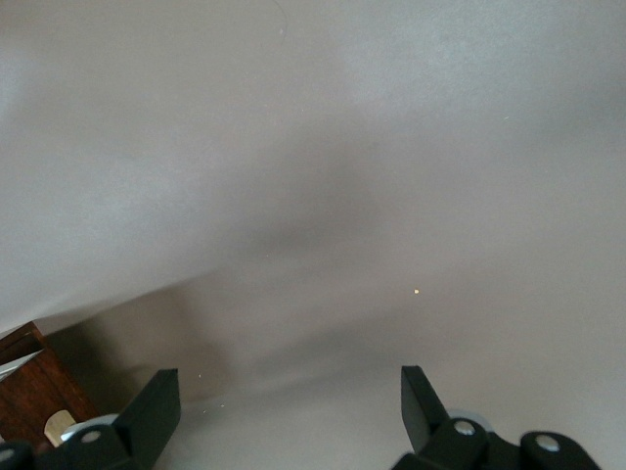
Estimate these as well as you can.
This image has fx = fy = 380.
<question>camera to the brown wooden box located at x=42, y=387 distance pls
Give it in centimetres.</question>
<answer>37.8</answer>
